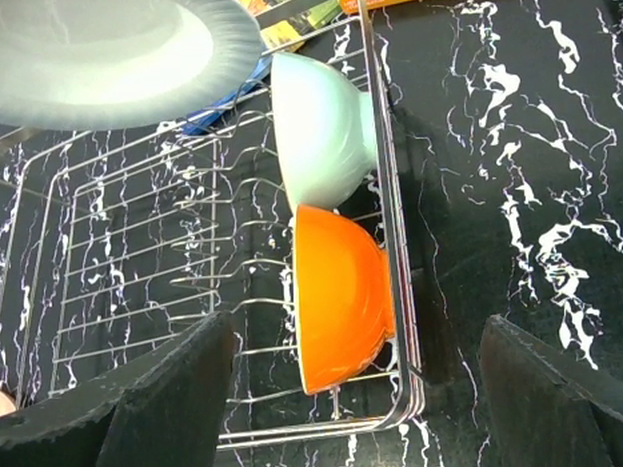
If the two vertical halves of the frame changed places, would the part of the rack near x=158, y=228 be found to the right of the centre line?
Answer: yes
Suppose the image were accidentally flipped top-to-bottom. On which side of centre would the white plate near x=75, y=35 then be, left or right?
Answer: left
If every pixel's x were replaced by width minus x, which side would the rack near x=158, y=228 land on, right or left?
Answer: right
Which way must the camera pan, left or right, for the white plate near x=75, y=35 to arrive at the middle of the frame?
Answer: left
